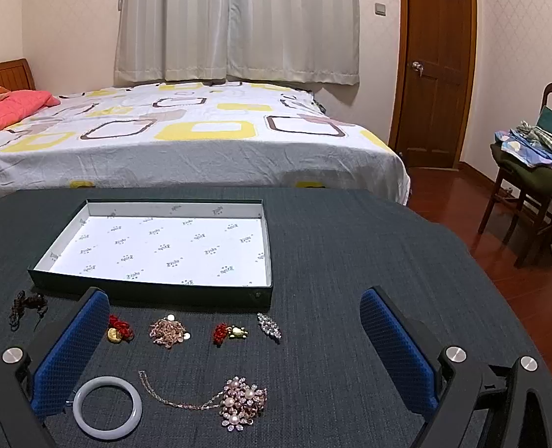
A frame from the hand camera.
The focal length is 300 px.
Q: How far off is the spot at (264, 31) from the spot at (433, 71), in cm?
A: Roughly 135.0 centimetres.
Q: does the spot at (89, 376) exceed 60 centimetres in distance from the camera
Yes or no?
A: No.
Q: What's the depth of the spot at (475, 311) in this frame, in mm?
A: Approximately 356 millimetres.
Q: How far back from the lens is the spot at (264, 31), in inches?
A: Approximately 65.9 inches.
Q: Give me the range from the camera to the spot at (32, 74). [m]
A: Around 1.587 metres.
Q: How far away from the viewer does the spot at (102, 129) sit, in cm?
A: It's about 81.4 centimetres away.
